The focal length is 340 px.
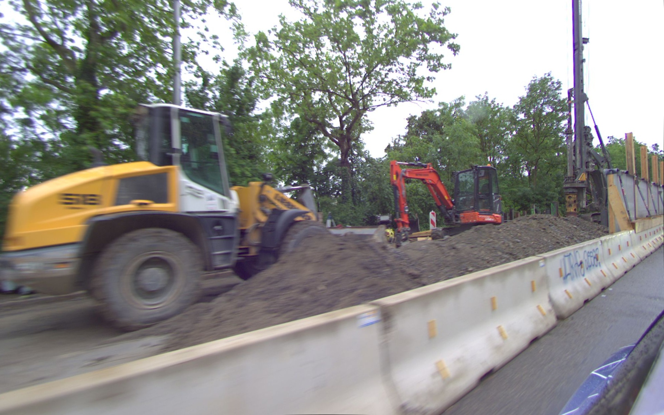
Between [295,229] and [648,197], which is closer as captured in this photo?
[295,229]

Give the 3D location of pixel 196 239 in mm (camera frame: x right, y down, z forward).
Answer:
(-2017, 531, 5289)

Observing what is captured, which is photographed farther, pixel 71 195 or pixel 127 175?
pixel 127 175

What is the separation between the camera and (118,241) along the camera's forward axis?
14.0 ft

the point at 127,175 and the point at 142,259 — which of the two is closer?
the point at 142,259

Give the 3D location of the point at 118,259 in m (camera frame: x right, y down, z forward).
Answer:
(-2.55, 0.66, 4.18)

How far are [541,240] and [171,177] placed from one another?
22.9ft

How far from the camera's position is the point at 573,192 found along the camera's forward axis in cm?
2890

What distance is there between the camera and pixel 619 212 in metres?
10.0

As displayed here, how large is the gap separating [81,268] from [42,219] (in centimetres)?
75

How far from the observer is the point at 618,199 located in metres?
10.0

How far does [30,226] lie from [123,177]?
3.74ft

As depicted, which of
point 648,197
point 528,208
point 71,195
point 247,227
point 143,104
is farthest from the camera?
point 528,208

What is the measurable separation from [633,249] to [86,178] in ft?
39.5

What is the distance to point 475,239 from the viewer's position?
5796 millimetres

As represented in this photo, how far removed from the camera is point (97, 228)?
14.6 ft

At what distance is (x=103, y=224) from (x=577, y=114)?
119 ft

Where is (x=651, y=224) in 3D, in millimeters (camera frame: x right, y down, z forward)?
(10817, 680, 11468)

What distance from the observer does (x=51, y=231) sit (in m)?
3.96

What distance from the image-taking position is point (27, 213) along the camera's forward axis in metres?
4.03

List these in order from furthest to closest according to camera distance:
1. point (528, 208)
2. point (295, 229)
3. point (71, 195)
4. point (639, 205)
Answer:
point (528, 208)
point (639, 205)
point (295, 229)
point (71, 195)

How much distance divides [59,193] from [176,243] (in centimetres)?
149

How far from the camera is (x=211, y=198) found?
533 cm
